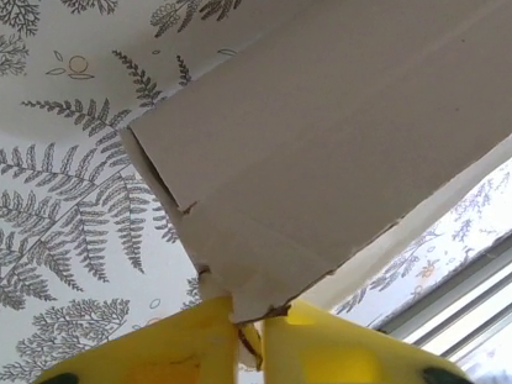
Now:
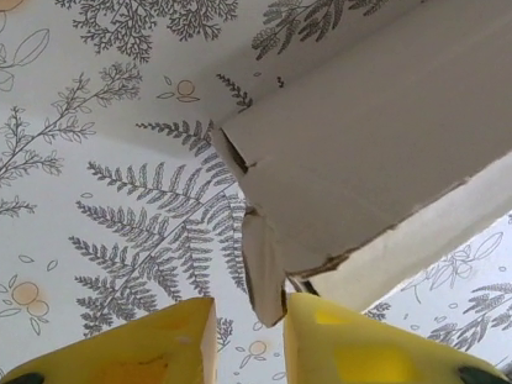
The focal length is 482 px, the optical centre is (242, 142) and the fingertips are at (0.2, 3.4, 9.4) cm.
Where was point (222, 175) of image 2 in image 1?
[118, 156]
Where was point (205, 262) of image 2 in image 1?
[100, 244]
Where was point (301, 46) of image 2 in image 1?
[202, 24]
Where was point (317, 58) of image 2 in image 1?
[220, 39]
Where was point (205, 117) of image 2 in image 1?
[100, 96]
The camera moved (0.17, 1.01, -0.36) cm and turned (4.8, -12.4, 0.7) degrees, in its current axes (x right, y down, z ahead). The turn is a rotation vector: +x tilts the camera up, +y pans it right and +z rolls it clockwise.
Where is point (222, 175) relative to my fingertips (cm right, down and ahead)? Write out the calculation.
In image 1: (118, 156)
Lens distortion: small
Corrected for the turn = (118, 156) rotated by (-4.8, 12.4, -0.7) degrees = (225, 197)
Disparity in y = 197 - 175 = 22 px
Pixels from centre = 197 - 142 = 55 px
Depth = (focal length · move down - pixels from centre · move ahead) / disparity = (482 · 1.01 - 55 · (-0.36)) / 22 = (486.82 - (-19.8)) / 22 = 506.62 / 22 = 23.0 cm
Right of the camera = (x - centre x) · depth / focal length = (222 - 242) · 23.0 / 482 = -1.0 cm
Down from the camera = (y - centre y) · depth / focal length = (175 - 142) · 23.0 / 482 = 1.6 cm
Offset = (right, down, depth) - fingertips = (-1.0, 1.6, 23.0) - (0.2, 3.4, 9.4) = (-1.2, -1.8, 13.6) cm
Between the fingers? no
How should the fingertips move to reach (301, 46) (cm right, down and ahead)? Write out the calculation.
In image 1: (202, 24)
Lens distortion: small
Corrected for the turn = (202, 24) rotated by (-4.8, 12.4, -0.7) degrees = (305, 66)
Disparity in y = 66 - 46 = 20 px
Pixels from centre = 66 - 142 = -76 px
Depth = (focal length · move down - pixels from centre · move ahead) / disparity = (482 · 1.01 - (-76) · (-0.36)) / 20 = (486.82 - 27.36) / 20 = 459.46 / 20 = 23.0 cm
Right of the camera = (x - centre x) · depth / focal length = (301 - 242) · 23.0 / 482 = 2.8 cm
Down from the camera = (y - centre y) · depth / focal length = (46 - 142) · 23.0 / 482 = -4.6 cm
Offset = (right, down, depth) - fingertips = (2.8, -4.6, 23.0) - (0.2, 3.4, 9.4) = (2.6, -8.0, 13.6) cm
Between the fingers? no
